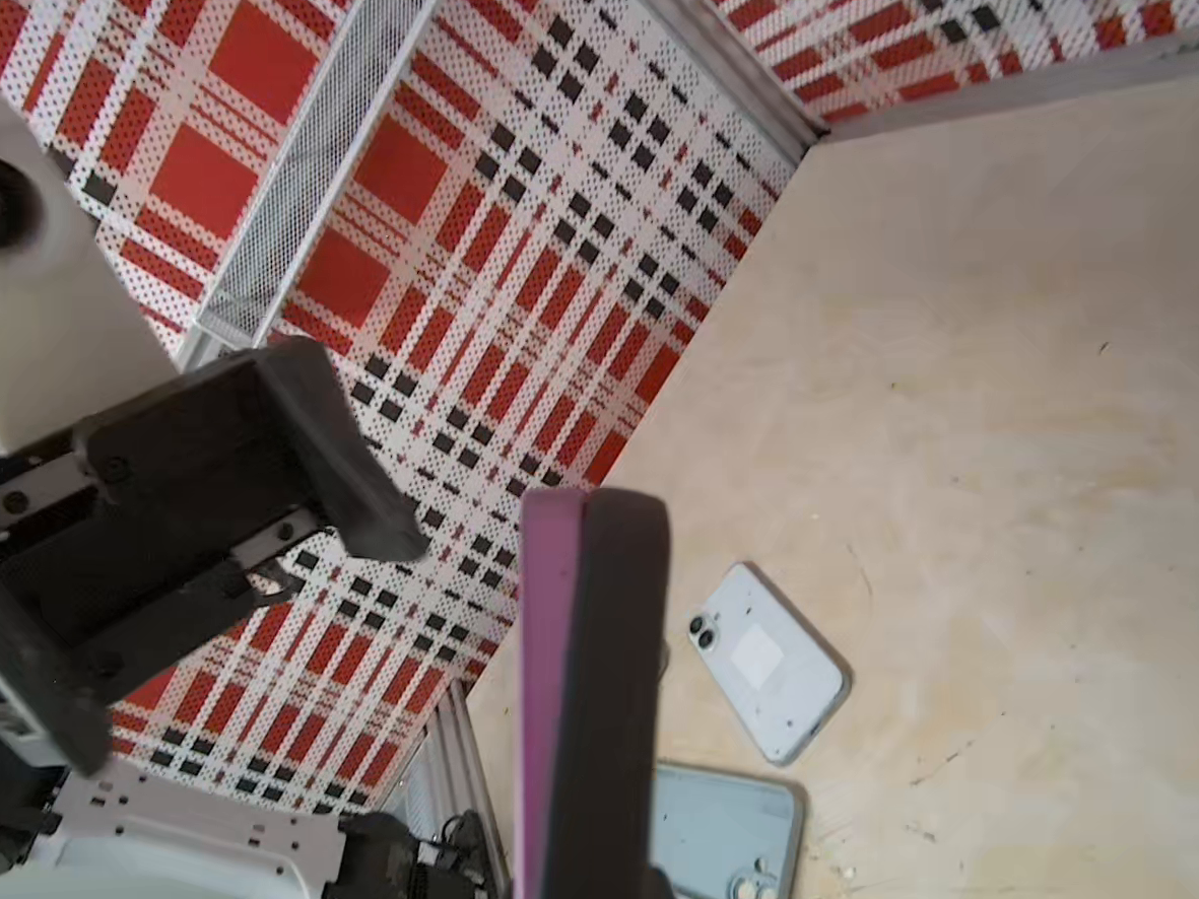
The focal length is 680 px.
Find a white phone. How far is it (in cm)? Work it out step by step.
Position in the image: (779, 674)
Edges: (726, 696), (805, 624)
Apparent size = sqrt((805 - 726)^2 + (696 - 624)^2) = 107 px
Real size ≈ 7.2 cm
Distance from the camera = focal length * real size / apparent size = 680 * 7.2 / 107 = 45.8 cm
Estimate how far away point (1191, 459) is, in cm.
31.3
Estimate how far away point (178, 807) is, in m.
0.479
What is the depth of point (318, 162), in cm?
62.3
